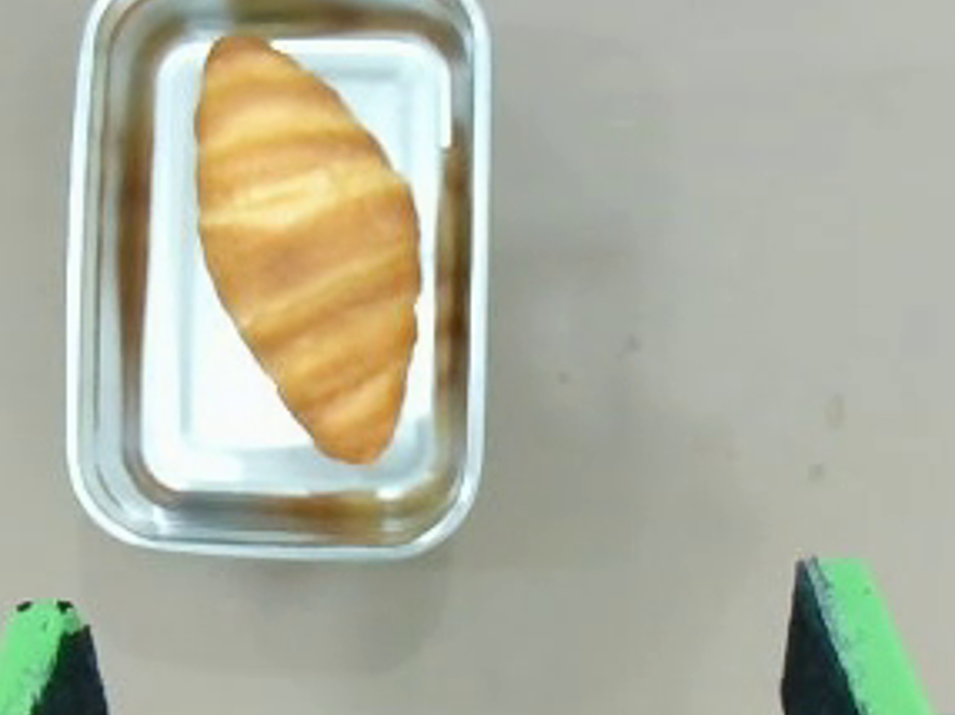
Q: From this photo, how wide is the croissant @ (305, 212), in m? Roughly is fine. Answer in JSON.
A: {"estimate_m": 0.07}
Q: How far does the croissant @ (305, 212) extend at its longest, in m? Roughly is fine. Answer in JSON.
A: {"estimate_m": 0.12}
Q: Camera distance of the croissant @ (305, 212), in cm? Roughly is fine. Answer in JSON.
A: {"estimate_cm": 37}
